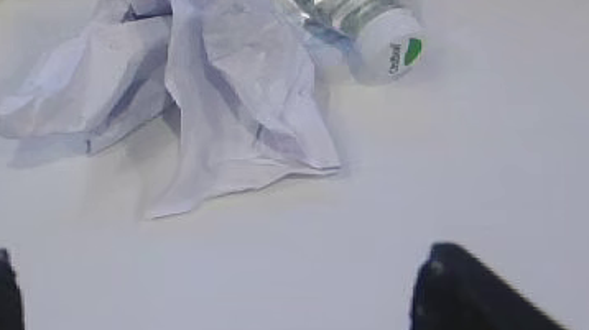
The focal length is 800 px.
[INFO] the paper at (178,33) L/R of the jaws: Left.
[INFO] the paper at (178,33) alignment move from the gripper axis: Left 1.1 cm, down 4.8 cm.
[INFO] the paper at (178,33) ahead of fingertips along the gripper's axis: 24.0 cm.
